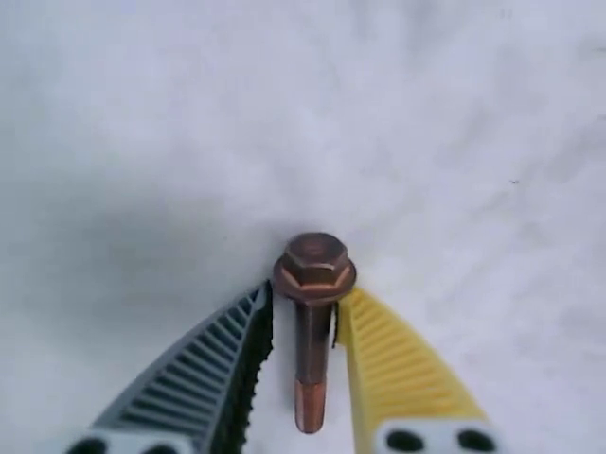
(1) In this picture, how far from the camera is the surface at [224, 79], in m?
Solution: around 0.094 metres
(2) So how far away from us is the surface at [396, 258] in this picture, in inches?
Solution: around 4.6 inches
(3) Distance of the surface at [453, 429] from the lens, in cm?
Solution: around 7.7 centimetres
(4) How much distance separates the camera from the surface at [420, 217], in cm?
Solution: around 11.1 centimetres
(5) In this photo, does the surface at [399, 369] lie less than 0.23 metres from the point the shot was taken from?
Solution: yep
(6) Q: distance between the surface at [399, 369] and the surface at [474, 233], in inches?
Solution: around 1.7 inches
